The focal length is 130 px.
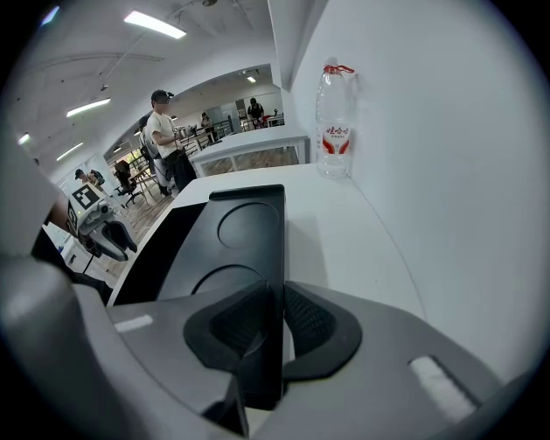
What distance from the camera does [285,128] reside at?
1.29 meters

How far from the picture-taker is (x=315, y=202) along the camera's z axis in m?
0.29

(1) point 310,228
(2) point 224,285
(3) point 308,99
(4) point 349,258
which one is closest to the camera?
(2) point 224,285

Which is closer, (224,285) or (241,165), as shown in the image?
(224,285)

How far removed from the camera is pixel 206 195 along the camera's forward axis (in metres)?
0.40

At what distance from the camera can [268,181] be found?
39.2 centimetres

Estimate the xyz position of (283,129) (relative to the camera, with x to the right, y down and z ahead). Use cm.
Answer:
(9.2, -94.2, 121.6)

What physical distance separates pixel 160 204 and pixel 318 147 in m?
3.12

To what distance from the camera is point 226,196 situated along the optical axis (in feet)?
0.71

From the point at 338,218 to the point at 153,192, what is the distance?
4.33 metres

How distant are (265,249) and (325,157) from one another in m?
0.30

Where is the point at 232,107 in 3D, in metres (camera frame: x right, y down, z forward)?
(-1.484, -3.899, 3.598)

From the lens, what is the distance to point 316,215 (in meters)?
0.26

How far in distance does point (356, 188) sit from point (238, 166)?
8.763 feet

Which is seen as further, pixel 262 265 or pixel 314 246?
pixel 314 246

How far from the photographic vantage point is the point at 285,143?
897 millimetres

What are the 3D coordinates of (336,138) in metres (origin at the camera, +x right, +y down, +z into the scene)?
(0.146, -0.194, 0.269)

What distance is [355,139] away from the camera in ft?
0.88

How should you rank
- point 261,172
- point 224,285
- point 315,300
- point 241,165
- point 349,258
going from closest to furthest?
point 315,300
point 224,285
point 349,258
point 261,172
point 241,165

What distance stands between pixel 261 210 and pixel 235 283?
0.326 feet

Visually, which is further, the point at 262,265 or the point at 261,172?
the point at 261,172

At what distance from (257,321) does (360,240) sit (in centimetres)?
20.3

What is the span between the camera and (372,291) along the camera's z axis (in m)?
0.14
